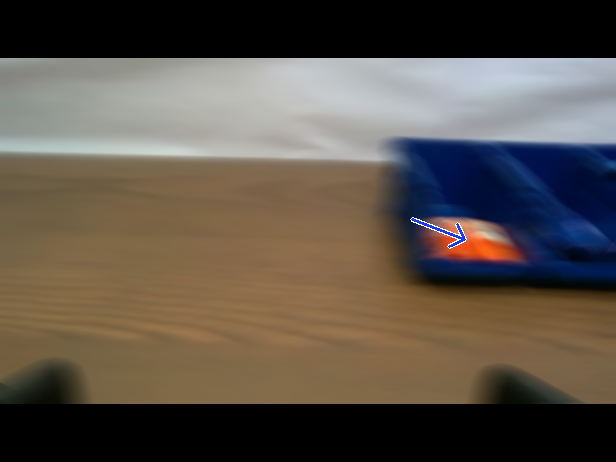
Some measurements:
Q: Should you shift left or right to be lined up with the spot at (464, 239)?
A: It's right for the spot at (464, 239).
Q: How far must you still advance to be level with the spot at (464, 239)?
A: Estimated 28.1 centimeters.
